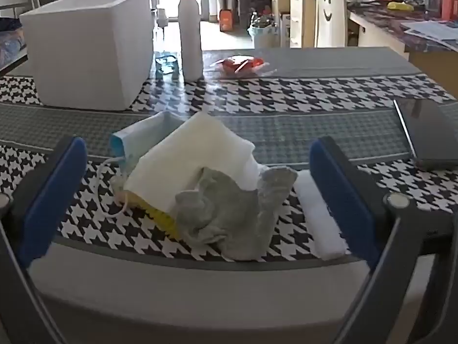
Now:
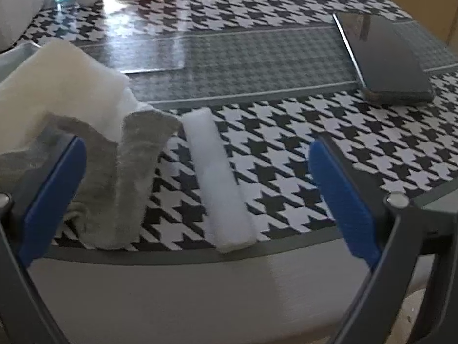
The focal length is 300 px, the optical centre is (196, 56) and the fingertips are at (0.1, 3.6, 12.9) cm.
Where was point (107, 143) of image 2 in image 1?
[241, 190]
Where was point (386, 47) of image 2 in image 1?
[432, 123]
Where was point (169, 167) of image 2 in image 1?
[284, 209]
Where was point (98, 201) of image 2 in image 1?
[237, 229]
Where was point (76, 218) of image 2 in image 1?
[221, 240]
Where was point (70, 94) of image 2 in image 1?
[216, 154]
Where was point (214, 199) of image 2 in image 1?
[317, 228]
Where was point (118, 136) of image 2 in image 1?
[251, 186]
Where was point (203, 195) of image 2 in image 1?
[308, 226]
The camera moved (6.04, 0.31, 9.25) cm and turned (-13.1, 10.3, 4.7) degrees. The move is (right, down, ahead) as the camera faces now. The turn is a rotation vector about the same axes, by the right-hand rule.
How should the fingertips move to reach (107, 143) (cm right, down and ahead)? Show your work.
In image 1: (241, 190)
Lens distortion: too large to triangulate
Estimated depth ≈ 18.8 cm
Right of the camera ≈ -6.0 cm
Down from the camera ≈ 5.8 cm
From the fingertips = (right, down, depth) − fingertips = (-6.0, 5.8, 18.8) − (0.1, 3.6, 12.9) = (-6.1, 2.2, 5.9) cm
Would the fingertips close on that exact spot? no
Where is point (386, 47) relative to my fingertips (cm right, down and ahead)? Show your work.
In image 1: (432, 123)
Lens distortion: too large to triangulate
Estimated depth ≈ 26.7 cm
Right of the camera ≈ 19.8 cm
Down from the camera ≈ -0.9 cm
From the fingertips = (right, down, depth) − fingertips = (19.8, -0.9, 26.7) − (0.1, 3.6, 12.9) = (19.7, -4.5, 13.8) cm
Would the fingertips close on that exact spot? no
